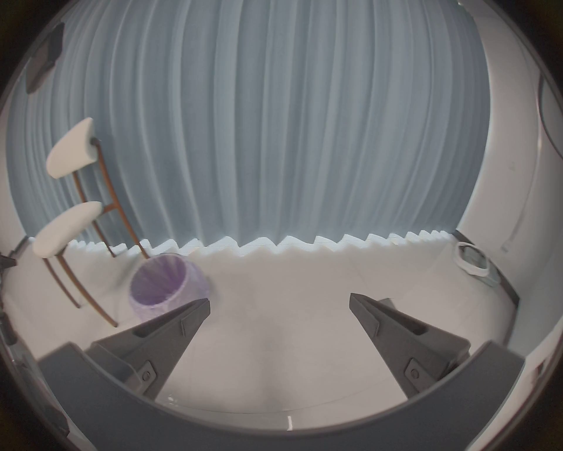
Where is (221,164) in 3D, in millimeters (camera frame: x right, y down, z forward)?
(-279, -282, 647)

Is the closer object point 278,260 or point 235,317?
point 235,317

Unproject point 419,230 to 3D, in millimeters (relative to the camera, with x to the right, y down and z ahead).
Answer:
(1076, 31, 929)

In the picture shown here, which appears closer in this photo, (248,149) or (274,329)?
(274,329)

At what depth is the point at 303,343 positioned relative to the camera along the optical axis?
0.461 meters

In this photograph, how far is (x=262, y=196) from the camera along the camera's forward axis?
75.6 centimetres

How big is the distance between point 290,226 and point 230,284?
432 mm

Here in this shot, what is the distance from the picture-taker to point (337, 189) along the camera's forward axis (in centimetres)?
72.1

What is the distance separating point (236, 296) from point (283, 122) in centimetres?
74.5

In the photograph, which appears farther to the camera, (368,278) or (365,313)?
(368,278)

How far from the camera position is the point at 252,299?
0.606 metres

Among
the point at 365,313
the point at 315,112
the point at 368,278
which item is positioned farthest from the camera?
the point at 368,278

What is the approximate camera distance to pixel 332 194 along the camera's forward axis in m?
0.734

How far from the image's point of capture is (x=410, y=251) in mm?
859

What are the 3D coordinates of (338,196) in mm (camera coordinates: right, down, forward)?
(293, -149, 742)

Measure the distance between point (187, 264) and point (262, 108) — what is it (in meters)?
0.664

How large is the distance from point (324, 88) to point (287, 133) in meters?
0.243

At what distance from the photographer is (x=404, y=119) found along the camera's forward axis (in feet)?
1.692

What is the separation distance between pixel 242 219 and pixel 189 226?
34.0 cm

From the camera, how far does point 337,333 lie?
48.8 cm

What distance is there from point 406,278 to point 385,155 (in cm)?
67.6

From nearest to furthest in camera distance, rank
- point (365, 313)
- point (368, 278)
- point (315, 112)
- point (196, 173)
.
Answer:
point (365, 313) < point (315, 112) < point (196, 173) < point (368, 278)

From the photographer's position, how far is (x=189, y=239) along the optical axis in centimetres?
81.8
